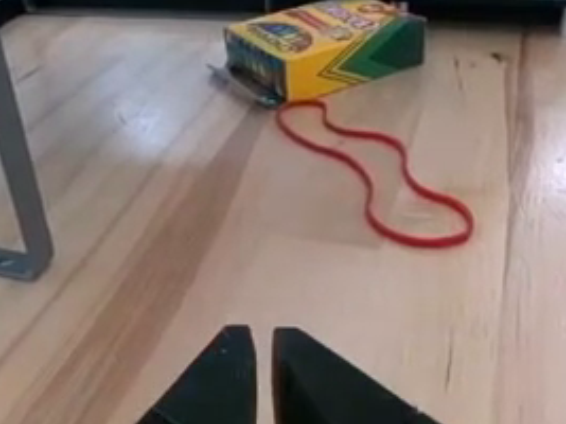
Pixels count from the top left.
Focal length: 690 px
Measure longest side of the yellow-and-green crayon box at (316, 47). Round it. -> about 12 centimeters
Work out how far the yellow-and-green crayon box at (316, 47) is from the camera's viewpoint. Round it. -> about 38 centimeters
